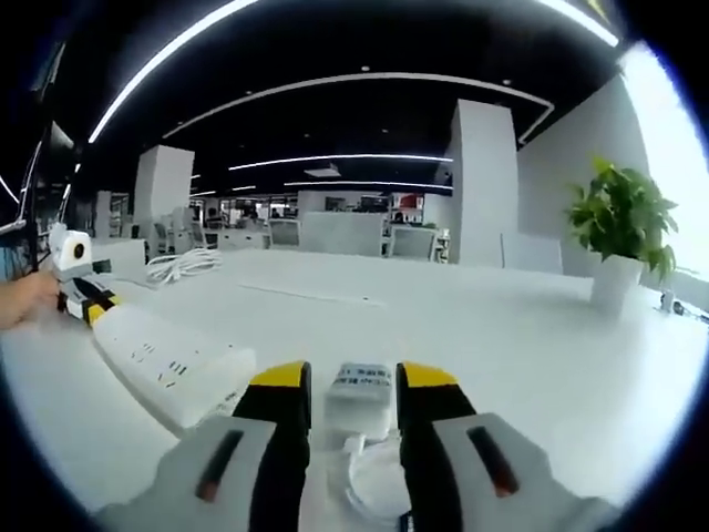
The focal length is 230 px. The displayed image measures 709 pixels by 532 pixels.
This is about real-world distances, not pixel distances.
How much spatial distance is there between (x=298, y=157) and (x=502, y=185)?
3869 millimetres

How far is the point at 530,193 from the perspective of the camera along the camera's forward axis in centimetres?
250.8

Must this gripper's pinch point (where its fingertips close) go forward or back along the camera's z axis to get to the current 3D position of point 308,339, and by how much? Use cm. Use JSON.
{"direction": "forward", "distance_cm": 11.6}

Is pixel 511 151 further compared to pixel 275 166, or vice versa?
pixel 275 166

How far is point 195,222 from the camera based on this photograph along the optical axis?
3112 mm

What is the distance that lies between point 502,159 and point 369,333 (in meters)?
2.691

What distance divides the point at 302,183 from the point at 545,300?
4961 mm

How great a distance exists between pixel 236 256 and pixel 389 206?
4.276 metres

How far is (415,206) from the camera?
470.7 cm

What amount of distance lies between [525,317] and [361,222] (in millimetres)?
1001

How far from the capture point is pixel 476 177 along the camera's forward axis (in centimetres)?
214.6

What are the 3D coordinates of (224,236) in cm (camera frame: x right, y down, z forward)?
(-171.0, -36.8, 275.5)

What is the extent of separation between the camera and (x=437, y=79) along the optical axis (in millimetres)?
1815

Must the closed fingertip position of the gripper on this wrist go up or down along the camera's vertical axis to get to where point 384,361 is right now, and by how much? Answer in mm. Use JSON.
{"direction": "down", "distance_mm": 37}

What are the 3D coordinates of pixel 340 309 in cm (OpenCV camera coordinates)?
(-1.9, 6.7, 34.2)

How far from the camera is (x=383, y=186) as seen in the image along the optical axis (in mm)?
4738

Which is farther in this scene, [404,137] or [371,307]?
[404,137]

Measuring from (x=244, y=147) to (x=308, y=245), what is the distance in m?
4.350

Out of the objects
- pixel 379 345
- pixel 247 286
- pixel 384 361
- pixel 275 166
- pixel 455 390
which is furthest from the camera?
pixel 275 166

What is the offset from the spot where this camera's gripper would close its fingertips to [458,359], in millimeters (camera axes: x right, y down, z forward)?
(95, 41, 79)

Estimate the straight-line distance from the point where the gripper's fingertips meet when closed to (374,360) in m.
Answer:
0.089

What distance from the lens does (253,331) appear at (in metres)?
0.249

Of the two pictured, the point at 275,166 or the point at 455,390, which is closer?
the point at 455,390

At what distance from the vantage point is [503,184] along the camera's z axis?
2.063 metres

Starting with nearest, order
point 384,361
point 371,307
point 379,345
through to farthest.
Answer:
point 384,361
point 379,345
point 371,307

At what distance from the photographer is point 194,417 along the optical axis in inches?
4.02

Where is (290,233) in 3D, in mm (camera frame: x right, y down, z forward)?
(-681, -339, 2470)
